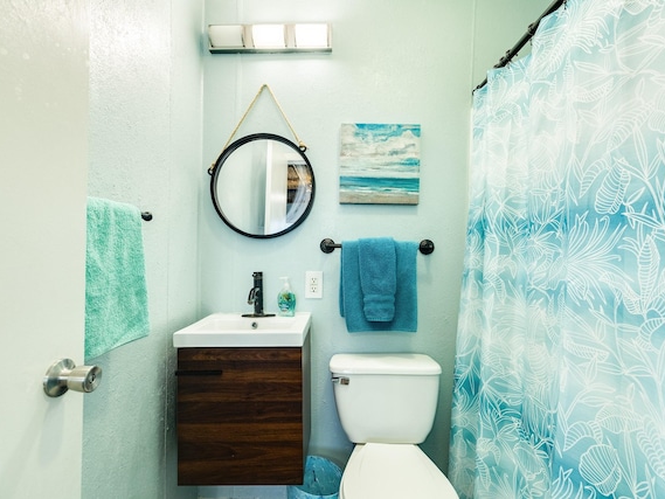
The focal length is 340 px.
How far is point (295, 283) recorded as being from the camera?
1.61 meters

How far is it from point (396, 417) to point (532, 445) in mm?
513

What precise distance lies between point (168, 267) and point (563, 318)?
1317mm

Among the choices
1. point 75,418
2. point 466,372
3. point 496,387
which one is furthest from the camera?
point 466,372

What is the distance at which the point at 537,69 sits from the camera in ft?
3.36

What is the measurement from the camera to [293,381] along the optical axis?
47.5 inches

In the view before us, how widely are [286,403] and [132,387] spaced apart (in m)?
0.51

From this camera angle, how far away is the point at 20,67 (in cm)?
47

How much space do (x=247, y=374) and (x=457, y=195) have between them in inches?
47.6

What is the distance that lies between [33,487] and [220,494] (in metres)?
1.33

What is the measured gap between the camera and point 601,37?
2.53 feet

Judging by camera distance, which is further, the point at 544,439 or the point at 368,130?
the point at 368,130

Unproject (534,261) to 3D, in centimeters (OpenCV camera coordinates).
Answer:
(61, 4, 102)

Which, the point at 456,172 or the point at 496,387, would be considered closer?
the point at 496,387

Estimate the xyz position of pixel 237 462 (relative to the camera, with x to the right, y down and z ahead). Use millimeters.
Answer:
(-338, 758, 1201)

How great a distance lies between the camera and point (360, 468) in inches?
48.4

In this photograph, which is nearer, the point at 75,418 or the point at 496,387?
the point at 75,418

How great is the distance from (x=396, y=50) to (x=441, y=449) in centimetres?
189

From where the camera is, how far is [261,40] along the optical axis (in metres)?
1.53

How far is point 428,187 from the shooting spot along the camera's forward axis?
5.26 ft

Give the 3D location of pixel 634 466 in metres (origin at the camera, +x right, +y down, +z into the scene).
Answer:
(0.60, 0.43, 0.67)

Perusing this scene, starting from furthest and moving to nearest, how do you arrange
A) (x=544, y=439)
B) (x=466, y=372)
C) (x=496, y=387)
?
(x=466, y=372) > (x=496, y=387) > (x=544, y=439)

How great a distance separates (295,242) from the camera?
1.61m
